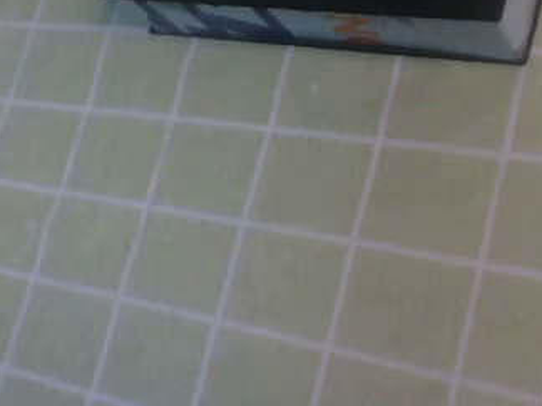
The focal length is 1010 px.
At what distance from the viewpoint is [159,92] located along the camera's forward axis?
0.429m

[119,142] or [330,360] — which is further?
[119,142]

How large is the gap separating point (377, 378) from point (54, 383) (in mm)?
137

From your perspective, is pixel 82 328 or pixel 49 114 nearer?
pixel 82 328

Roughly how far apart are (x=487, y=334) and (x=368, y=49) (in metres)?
0.117

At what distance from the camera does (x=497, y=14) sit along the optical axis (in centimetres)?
33.4

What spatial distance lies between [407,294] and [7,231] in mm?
188

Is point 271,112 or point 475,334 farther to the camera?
point 271,112

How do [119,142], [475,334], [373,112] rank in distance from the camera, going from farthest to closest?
[119,142], [373,112], [475,334]

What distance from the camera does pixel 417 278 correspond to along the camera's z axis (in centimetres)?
35.9

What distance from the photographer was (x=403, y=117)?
37.8cm

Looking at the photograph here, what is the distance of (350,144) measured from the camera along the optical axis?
382mm

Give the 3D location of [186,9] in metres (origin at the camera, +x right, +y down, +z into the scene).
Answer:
(-0.034, -0.077, 0.401)

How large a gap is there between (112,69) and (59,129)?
36 mm

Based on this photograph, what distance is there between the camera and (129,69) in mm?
441

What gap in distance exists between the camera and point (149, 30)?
1.445 feet

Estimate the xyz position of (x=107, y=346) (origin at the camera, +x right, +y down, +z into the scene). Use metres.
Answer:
(-0.065, 0.057, 0.405)

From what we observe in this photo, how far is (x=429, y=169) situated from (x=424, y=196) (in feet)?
0.034

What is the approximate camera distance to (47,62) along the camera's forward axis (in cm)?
46.7

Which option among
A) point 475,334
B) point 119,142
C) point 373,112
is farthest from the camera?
point 119,142

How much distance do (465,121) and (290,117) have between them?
69 millimetres

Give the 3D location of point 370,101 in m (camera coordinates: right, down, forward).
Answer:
(0.038, -0.039, 0.385)

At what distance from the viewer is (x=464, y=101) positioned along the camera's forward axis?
1.213 ft
